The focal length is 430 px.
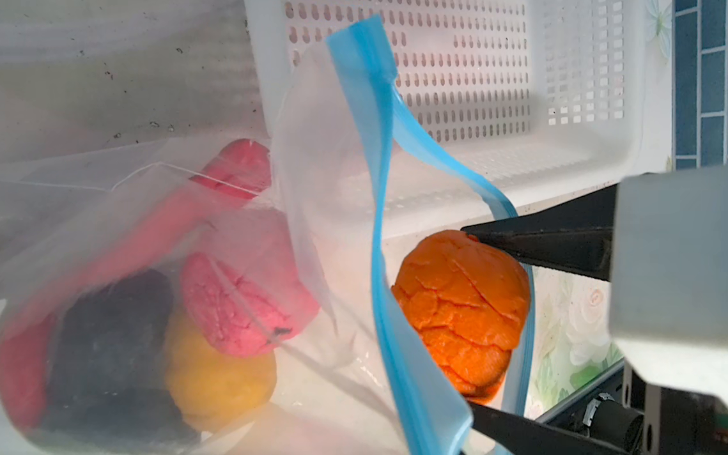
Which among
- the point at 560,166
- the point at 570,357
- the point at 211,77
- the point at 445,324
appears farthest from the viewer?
the point at 570,357

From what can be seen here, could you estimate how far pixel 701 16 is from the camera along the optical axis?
1.911 ft

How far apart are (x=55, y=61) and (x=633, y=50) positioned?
438 mm

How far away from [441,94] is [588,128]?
0.16 metres

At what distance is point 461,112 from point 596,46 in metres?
0.15

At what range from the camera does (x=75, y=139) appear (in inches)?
11.33

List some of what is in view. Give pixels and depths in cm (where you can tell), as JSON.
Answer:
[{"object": "orange ball", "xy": [459, 314], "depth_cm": 14.1}, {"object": "white perforated basket", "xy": [585, 0], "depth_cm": 38.4}, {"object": "light-blue zipper", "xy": [382, 200]}]

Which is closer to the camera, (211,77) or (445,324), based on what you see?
(445,324)

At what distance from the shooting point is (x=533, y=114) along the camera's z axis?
452mm

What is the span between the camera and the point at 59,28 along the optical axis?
27.9 centimetres

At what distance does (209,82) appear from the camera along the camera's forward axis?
1.030ft

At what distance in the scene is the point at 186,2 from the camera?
0.995 ft

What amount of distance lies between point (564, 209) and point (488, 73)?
0.32m

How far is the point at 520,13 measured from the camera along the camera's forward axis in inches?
16.85

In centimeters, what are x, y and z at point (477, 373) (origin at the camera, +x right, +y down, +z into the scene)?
(3.8, 4.5, 13.9)

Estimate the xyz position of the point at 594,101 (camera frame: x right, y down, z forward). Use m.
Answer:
(0.234, -0.118, 0.399)

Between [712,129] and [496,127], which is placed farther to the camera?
[712,129]

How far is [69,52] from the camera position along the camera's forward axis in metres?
0.28
